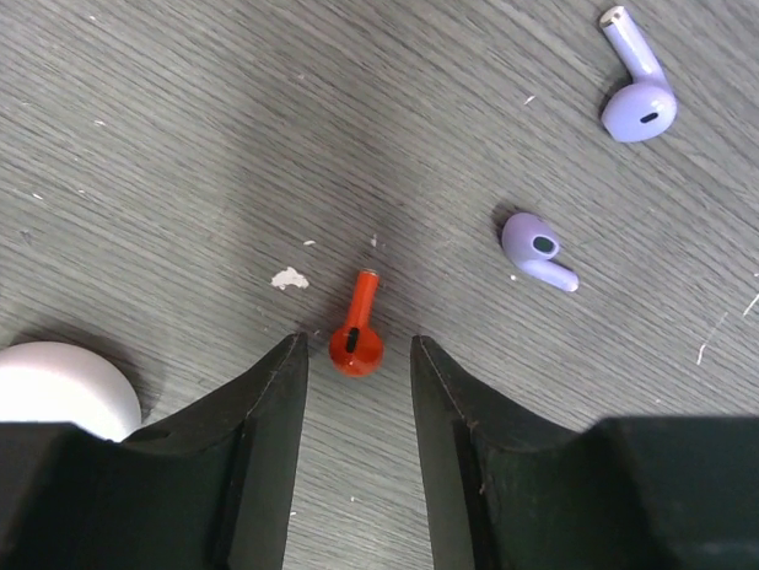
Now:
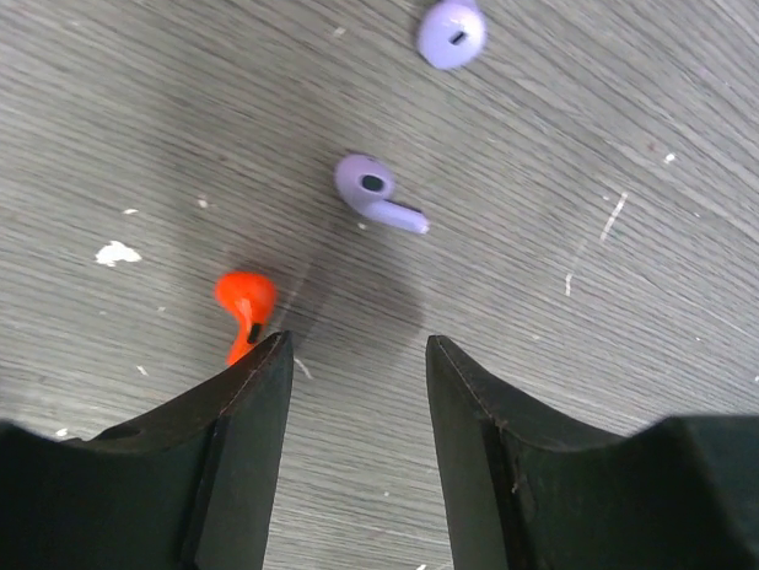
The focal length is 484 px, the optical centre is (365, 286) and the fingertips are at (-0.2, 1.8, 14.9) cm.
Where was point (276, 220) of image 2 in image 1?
[436, 264]
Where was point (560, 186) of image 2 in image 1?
[712, 259]
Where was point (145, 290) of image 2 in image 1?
[306, 313]
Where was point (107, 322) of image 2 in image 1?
[267, 338]
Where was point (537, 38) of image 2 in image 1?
[717, 118]
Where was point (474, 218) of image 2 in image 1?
[621, 281]
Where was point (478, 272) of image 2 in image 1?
[614, 332]
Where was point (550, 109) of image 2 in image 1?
[717, 186]
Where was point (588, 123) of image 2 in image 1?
[753, 201]
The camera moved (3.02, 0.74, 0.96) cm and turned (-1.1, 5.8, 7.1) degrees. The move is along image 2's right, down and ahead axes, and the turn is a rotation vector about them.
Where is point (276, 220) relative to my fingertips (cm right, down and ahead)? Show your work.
In image 1: (436, 264)
Lens distortion: small
Without the rotation = (436, 264) rotated by (1.1, -5.8, -7.1) degrees = (383, 249)
Parallax in x = 383 - 276 = 107 px
Pixels from centre = 383 - 365 = 18 px
Depth = (focal length * move right - pixels from centre * move ahead) / parallax = (484 * 3.02 - 18 * 0.96) / 107 = (1461.68 - 17.28) / 107 = 1444.4 / 107 = 13.5 cm
Right of the camera = (x - centre x) * depth / focal length = (276 - 365) * 13.5 / 484 = -2.5 cm
Down from the camera = (y - centre y) * depth / focal length = (220 - 286) * 13.5 / 484 = -1.8 cm
From the fingertips = (right, down, depth) - fingertips = (-2.5, -1.8, 13.5) - (-0.2, 1.8, 14.9) = (-2.3, -3.6, -1.4) cm
Between the fingers? no
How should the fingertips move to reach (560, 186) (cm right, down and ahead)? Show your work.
In image 1: (712, 259)
Lens distortion: small
Without the rotation = (712, 259) rotated by (1.1, -5.8, -7.1) degrees = (637, 214)
Parallax in x = 637 - 560 = 77 px
Pixels from centre = 637 - 365 = 272 px
Depth = (focal length * move right - pixels from centre * move ahead) / parallax = (484 * 3.02 - 272 * 0.96) / 77 = (1461.68 - 261.12) / 77 = 1200.56 / 77 = 15.6 cm
Right of the camera = (x - centre x) * depth / focal length = (560 - 365) * 15.6 / 484 = 6.3 cm
Down from the camera = (y - centre y) * depth / focal length = (186 - 286) * 15.6 / 484 = -3.2 cm
From the fingertips = (right, down, depth) - fingertips = (6.3, -3.2, 15.6) - (-0.2, 1.8, 14.9) = (6.5, -5.0, 0.7) cm
Between the fingers? no
